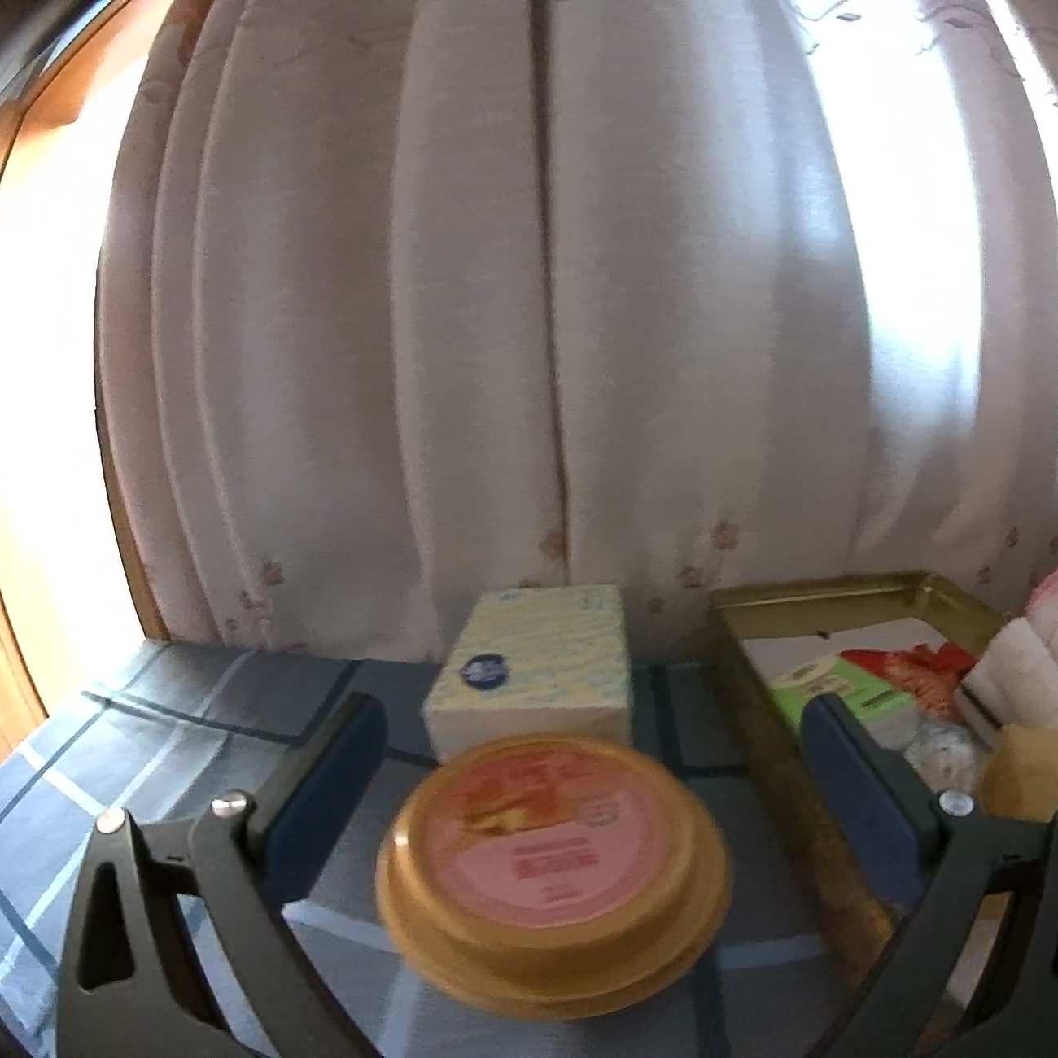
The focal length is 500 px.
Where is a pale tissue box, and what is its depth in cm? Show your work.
Pixel: (538, 667)
Edges: (436, 679), (630, 661)
Span in the image = sqrt((630 - 436)^2 + (679 - 661)^2) = 195 px
Actual span: about 9.3 cm
Distance from the camera = focal length * actual span / span in the image = 500 * 9.3 / 195 = 23.8 cm
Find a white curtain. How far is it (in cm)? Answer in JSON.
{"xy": [606, 325], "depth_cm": 25.2}
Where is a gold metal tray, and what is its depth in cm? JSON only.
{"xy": [834, 587], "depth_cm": 32.3}
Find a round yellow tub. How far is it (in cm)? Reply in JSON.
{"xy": [553, 863], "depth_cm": 12.9}
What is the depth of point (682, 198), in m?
0.22
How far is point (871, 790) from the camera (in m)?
0.07
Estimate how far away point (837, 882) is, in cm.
13.1
